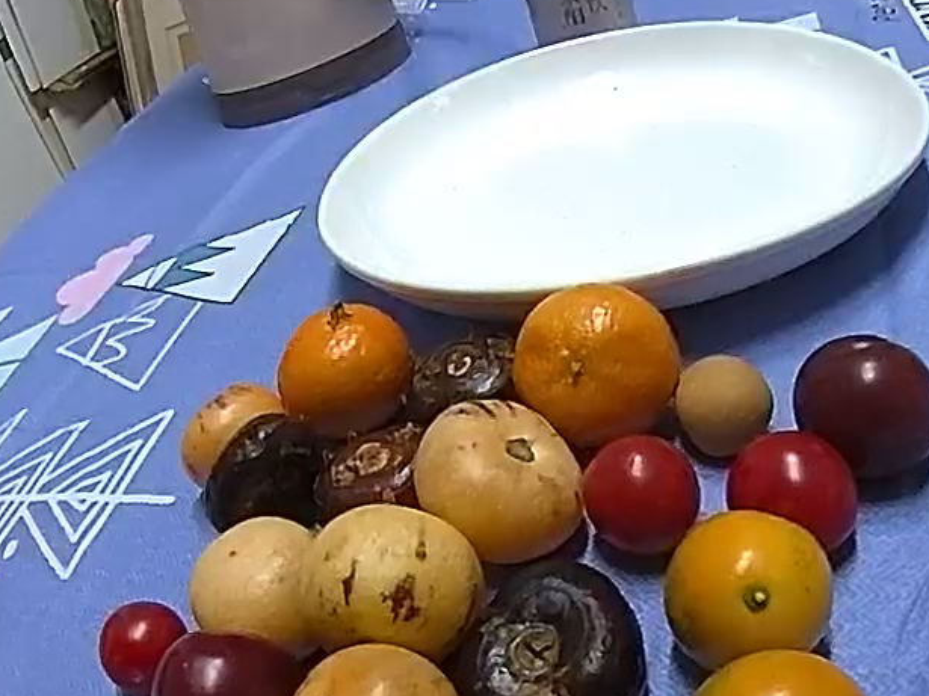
The location of the white oval plate at (683,165): how do I move the orange at (598,357) there, using the camera's left/right, up/down and forward/back? (in inches) Answer: right by 1.5 in, then up by 4.2 in, then forward by 5.4 in
With the gripper fingers opening to 1 in, is the orange at (598,357) too wide to fit between them? Answer: yes
